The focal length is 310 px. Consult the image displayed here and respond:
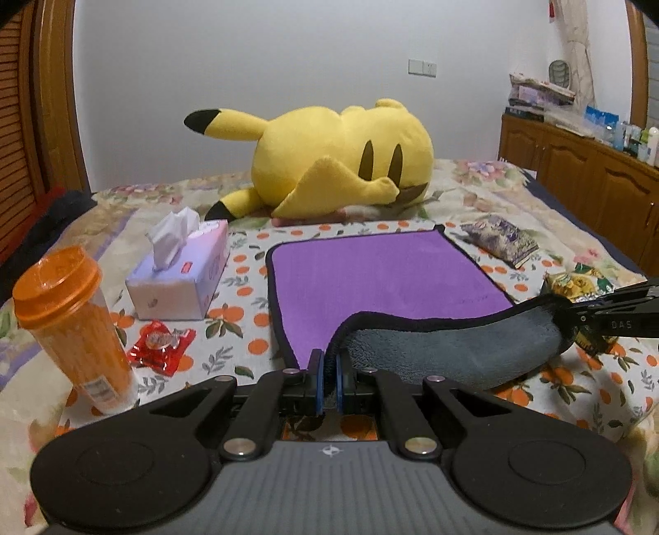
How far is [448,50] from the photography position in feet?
4.20

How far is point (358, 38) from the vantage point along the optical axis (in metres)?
1.21

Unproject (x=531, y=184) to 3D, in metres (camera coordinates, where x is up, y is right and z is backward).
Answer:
(0.344, 0.686, -0.852)

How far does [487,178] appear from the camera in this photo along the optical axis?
2.883 feet

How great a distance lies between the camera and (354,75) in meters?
1.34

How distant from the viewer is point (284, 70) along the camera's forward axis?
1.27 m

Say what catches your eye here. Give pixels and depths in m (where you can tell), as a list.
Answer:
- white cardboard tissue box (181,276): 0.294 m
- yellow plush toy (337,159)
- orange-print bedsheet (243,304): 0.346 m

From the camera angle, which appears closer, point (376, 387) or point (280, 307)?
point (376, 387)

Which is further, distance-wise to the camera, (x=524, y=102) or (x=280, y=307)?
(x=524, y=102)

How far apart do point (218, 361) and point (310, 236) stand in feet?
0.92

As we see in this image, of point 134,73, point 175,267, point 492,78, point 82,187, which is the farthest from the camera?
point 492,78

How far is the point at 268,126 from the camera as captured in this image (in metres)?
0.54

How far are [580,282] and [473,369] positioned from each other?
27.9 centimetres

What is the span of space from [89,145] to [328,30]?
1477 mm

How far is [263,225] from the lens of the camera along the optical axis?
1.884 feet

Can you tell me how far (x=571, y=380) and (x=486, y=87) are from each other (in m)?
1.91

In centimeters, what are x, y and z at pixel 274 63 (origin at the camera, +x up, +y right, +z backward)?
(112.8, -29.2, -124.0)

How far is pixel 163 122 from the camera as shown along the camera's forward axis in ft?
4.22
